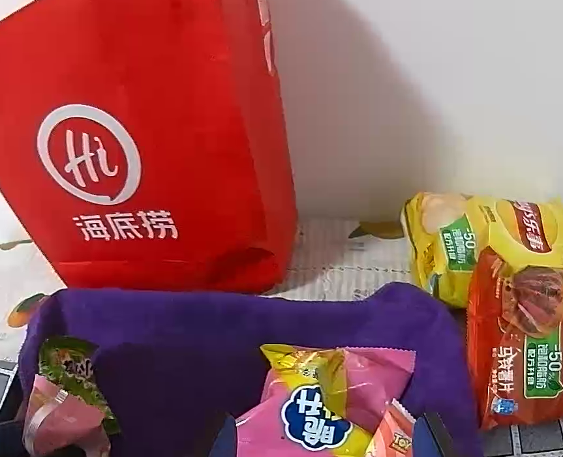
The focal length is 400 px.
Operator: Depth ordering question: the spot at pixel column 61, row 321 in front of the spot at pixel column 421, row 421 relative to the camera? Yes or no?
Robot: No
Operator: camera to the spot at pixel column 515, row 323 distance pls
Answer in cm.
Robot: 21.4 centimetres
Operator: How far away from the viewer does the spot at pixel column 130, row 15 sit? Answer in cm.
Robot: 18.2 centimetres
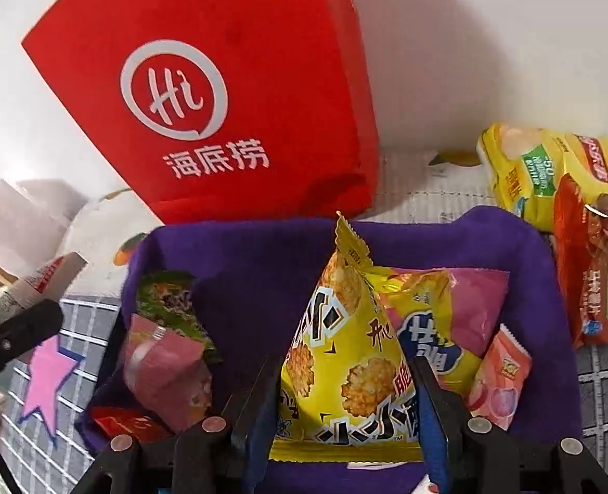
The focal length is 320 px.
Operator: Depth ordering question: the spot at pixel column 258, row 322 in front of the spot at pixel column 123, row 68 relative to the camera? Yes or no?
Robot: No
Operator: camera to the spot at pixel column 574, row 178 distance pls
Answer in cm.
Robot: 18.1 centimetres
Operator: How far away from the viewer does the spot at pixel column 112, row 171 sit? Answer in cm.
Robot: 42.4 centimetres
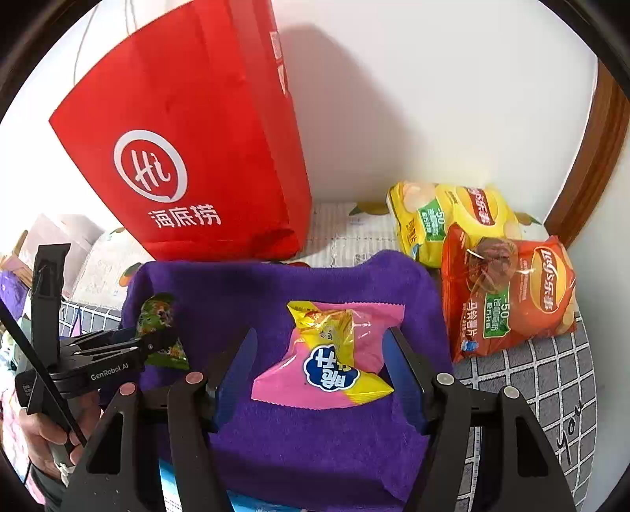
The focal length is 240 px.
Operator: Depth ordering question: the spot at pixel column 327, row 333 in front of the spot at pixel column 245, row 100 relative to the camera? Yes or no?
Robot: No
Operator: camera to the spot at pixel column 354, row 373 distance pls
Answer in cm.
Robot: 15.6 centimetres
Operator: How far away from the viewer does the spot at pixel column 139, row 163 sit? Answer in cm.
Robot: 15.1 centimetres
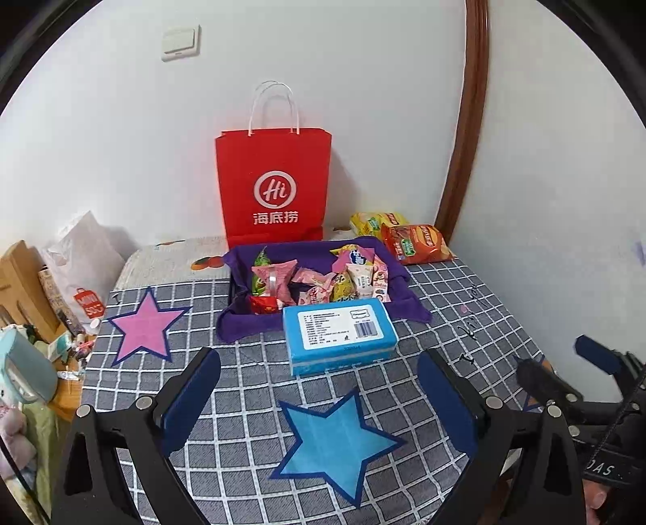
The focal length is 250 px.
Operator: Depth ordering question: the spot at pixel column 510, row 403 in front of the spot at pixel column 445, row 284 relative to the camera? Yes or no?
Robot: Yes
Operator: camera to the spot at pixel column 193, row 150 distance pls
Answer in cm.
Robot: 46.2 centimetres
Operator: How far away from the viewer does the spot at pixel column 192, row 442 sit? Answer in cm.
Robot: 23.8 centimetres
